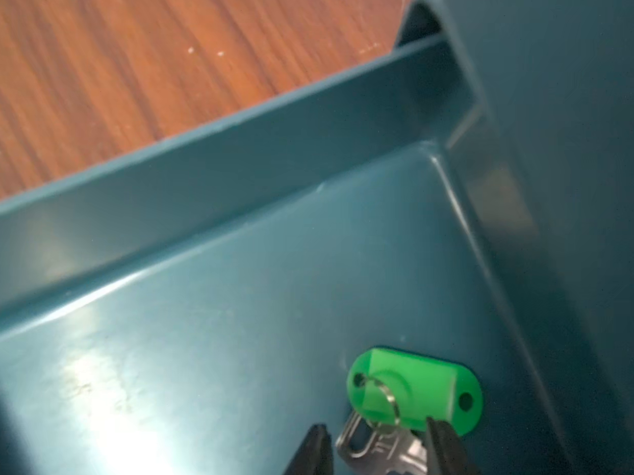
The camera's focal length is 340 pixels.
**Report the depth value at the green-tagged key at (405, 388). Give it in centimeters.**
About 12.3 cm

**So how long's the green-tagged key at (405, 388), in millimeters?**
About 51 mm

